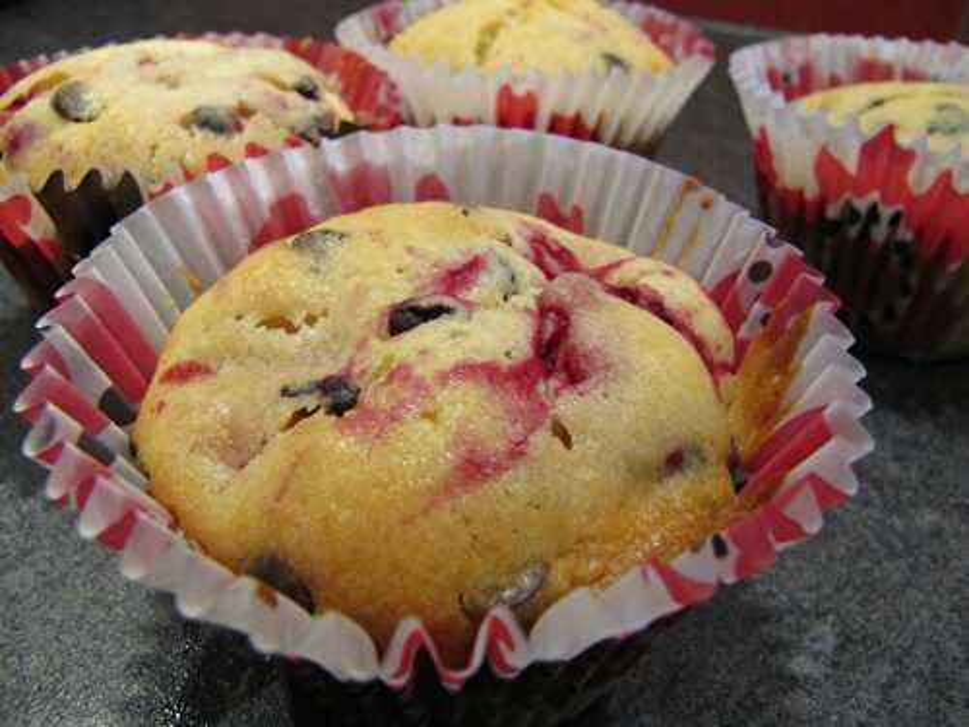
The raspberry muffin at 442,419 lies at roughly 12.5 cm from the camera.
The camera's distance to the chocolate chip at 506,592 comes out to 12.1 cm.
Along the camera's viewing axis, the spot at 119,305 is 14.4 cm out.
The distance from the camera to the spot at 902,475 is 18.0 cm.
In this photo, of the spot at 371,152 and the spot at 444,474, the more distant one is the spot at 371,152.
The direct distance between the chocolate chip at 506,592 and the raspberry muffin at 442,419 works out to 1.5 cm.
